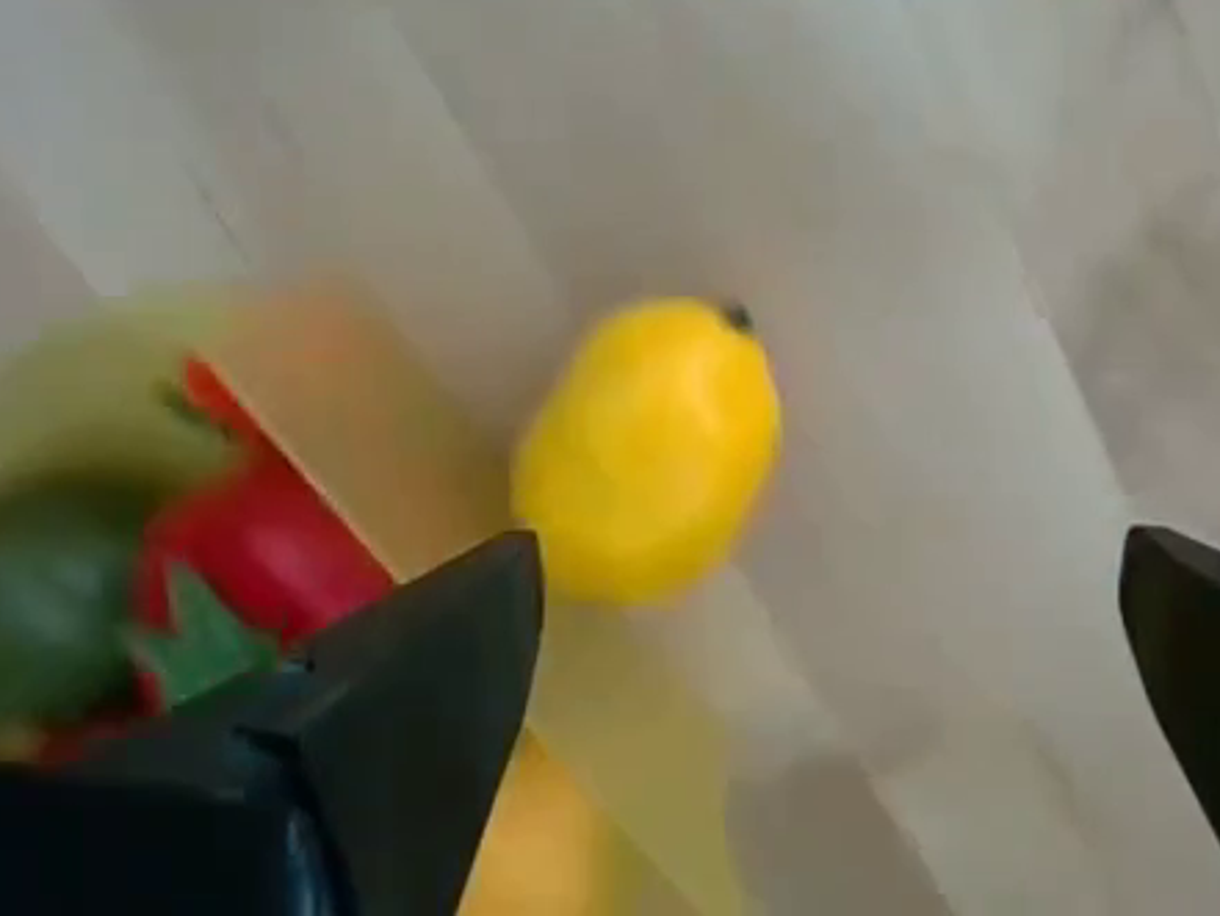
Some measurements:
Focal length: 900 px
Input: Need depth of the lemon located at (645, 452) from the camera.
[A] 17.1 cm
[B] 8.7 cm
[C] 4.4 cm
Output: A
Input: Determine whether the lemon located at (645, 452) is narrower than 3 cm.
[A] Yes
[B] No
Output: B
